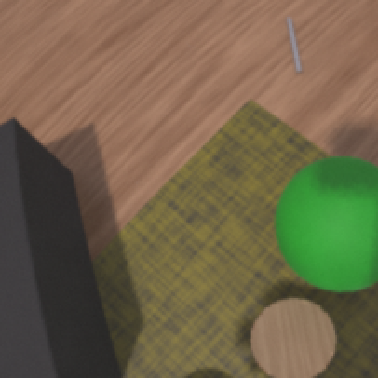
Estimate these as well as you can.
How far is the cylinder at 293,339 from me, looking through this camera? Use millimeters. 202 mm.
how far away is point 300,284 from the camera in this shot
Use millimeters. 232 mm.
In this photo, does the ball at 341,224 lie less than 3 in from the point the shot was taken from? No.
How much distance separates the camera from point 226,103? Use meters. 0.289 m.
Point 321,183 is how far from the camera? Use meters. 0.186 m.
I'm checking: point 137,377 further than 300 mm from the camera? No.
